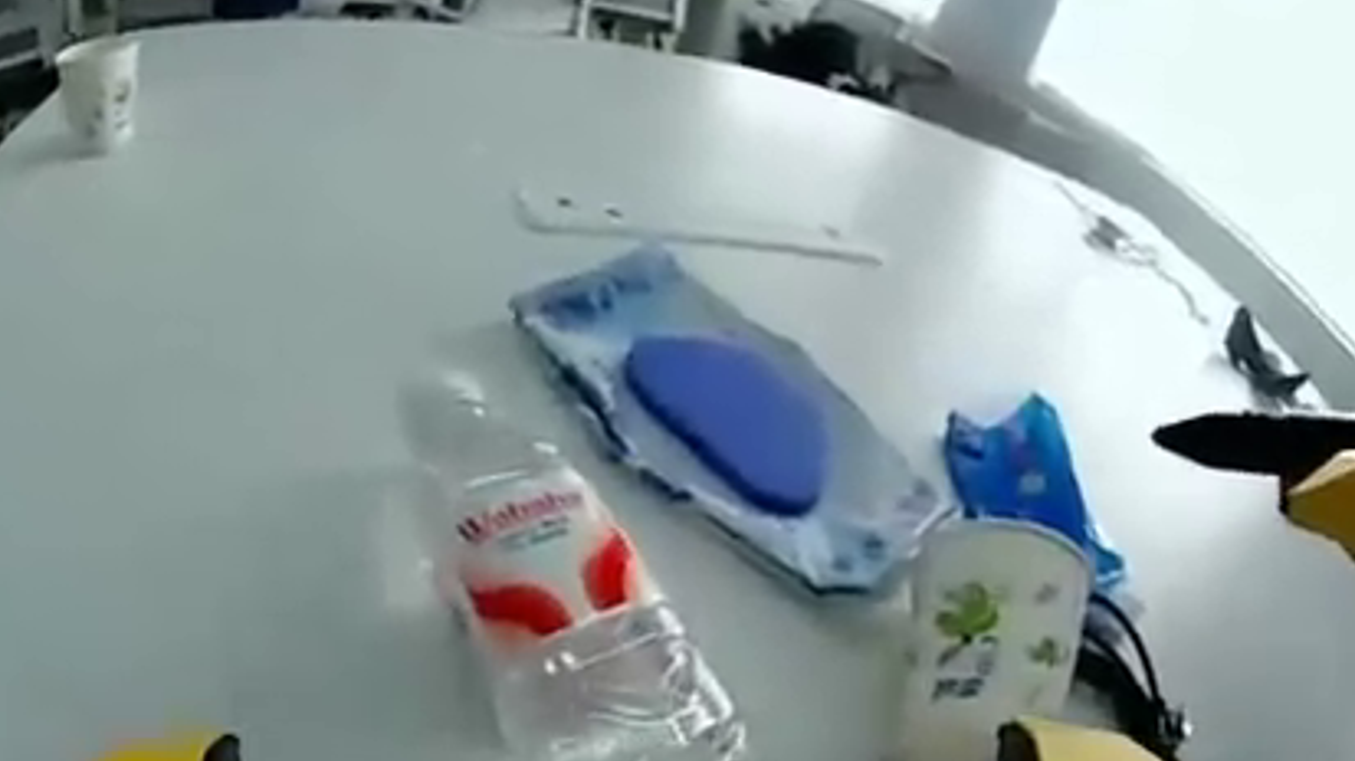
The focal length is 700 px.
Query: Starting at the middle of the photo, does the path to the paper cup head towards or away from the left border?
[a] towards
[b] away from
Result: a
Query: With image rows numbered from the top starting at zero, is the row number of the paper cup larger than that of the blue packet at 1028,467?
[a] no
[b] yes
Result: a
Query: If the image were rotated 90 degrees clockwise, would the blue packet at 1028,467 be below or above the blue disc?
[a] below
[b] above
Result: a
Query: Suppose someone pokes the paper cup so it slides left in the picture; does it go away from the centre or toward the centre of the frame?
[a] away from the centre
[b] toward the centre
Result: a
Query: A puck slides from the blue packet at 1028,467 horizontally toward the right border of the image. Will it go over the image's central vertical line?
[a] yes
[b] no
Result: b
